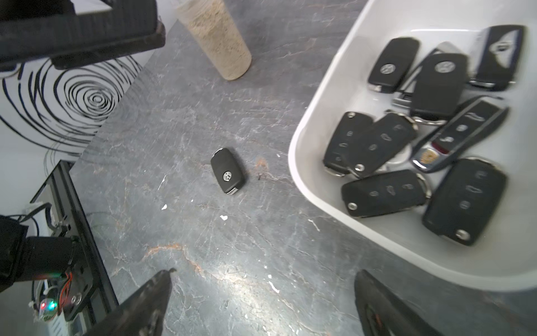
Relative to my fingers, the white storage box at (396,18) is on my right.
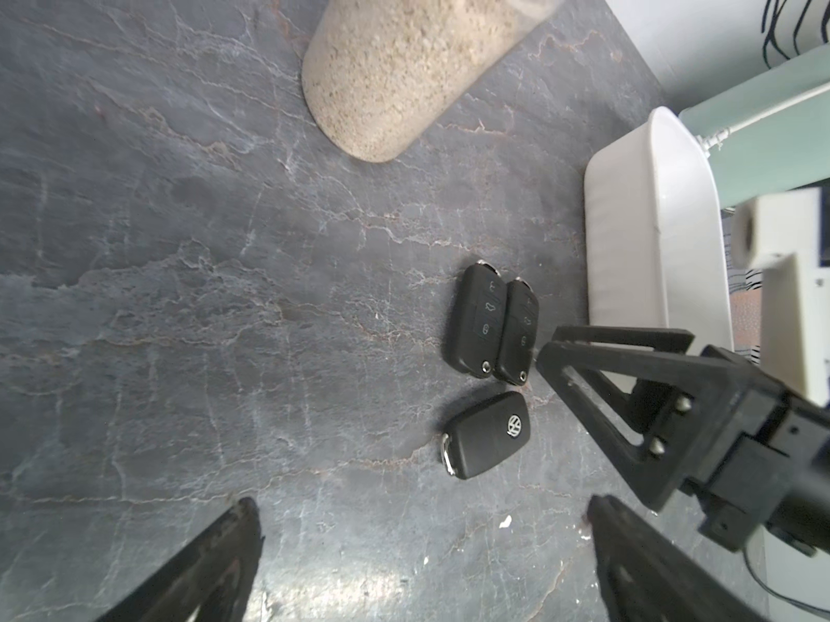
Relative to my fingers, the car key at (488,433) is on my right.
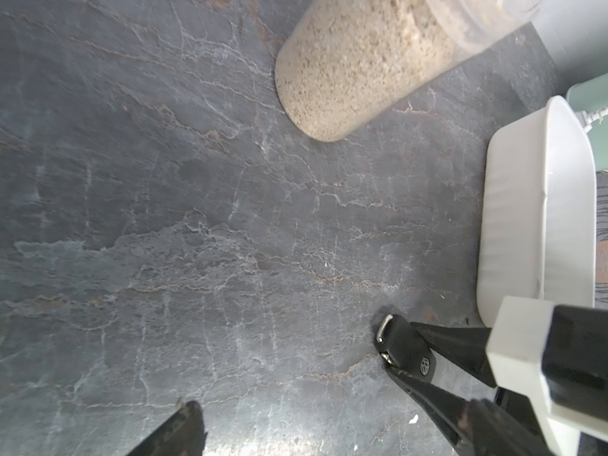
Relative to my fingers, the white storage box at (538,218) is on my right.
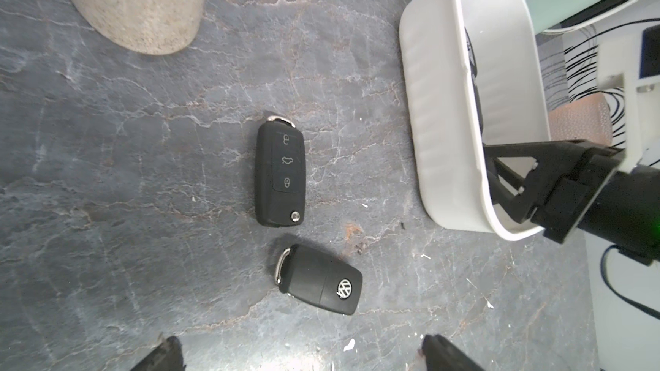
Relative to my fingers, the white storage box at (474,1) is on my right.
